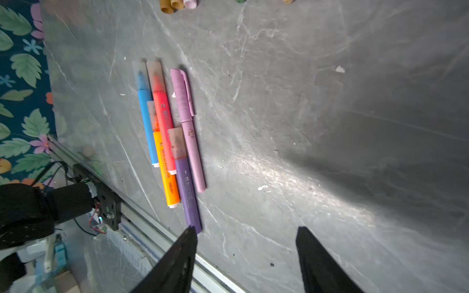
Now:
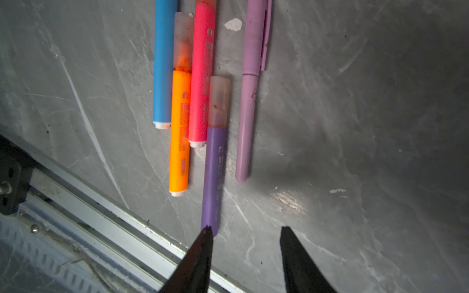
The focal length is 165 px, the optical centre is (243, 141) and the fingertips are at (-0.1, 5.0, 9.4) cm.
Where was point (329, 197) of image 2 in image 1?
[258, 194]
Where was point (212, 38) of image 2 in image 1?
[165, 107]
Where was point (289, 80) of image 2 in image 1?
[209, 115]
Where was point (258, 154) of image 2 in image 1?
[208, 170]
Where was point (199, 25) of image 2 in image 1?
[156, 103]
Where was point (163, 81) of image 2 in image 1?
[150, 140]
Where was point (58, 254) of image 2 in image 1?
[136, 253]
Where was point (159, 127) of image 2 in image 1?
[156, 166]
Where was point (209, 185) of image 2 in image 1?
[183, 197]
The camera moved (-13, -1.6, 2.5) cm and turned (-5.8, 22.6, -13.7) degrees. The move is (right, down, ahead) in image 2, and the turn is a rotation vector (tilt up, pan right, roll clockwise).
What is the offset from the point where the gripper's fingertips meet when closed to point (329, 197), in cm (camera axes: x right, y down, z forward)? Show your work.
Match in image 1: (258, 194)
Lens distortion: small
With the camera's turn undone = (258, 194) rotated by (5.8, -22.6, 13.7) degrees = (181, 173)
Disparity in x = 181 - 329 = -148 px
Pixels from centre = 181 - 243 = -62 px
Depth = (focal length * move right - pixels from centre * move ahead) / disparity = (165 * (-13) - (-62) * 2.5) / (-148) = (-2145 - (-155)) / (-148) = -1990 / (-148) = 13.4 cm
Right of the camera ≈ 6.9 cm
Down from the camera ≈ 4.3 cm
Offset = (right, down, depth) - fingertips = (6.9, 4.3, 13.4) - (-0.1, 5.0, 9.4) = (7.0, -0.7, 4.0) cm
Between the fingers? no
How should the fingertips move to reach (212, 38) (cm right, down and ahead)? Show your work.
Match in image 1: (165, 107)
Lens distortion: small
With the camera's turn undone = (165, 107) rotated by (5.8, -22.6, 13.7) degrees = (74, 40)
Disparity in x = 74 - 212 = -138 px
Pixels from centre = 74 - 243 = -169 px
Depth = (focal length * move right - pixels from centre * move ahead) / disparity = (165 * (-13) - (-169) * 2.5) / (-138) = (-2145 - (-422.5)) / (-138) = -1722.5 / (-138) = 12.5 cm
Right of the camera ≈ -2.4 cm
Down from the camera ≈ -7.3 cm
Offset = (right, down, depth) - fingertips = (-2.4, -7.3, 12.5) - (-0.1, 5.0, 9.4) = (-2.3, -12.3, 3.1) cm
Between the fingers? no
